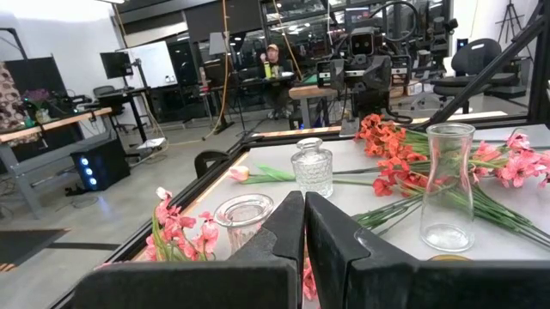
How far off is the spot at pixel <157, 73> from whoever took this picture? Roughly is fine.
16 ft
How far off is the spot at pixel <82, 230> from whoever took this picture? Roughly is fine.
8 ft
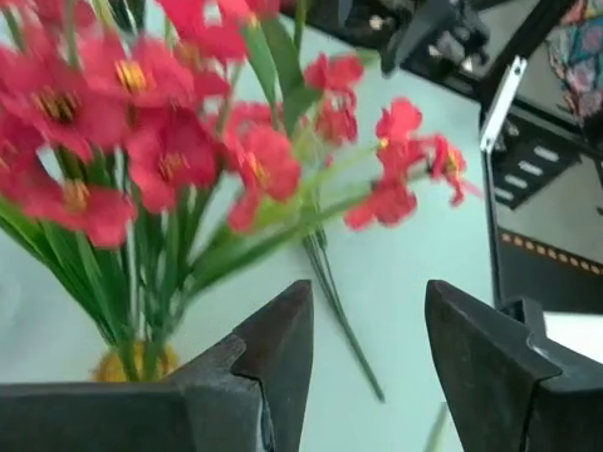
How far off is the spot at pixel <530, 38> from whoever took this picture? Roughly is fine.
2 ft
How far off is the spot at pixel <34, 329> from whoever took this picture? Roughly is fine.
1 ft
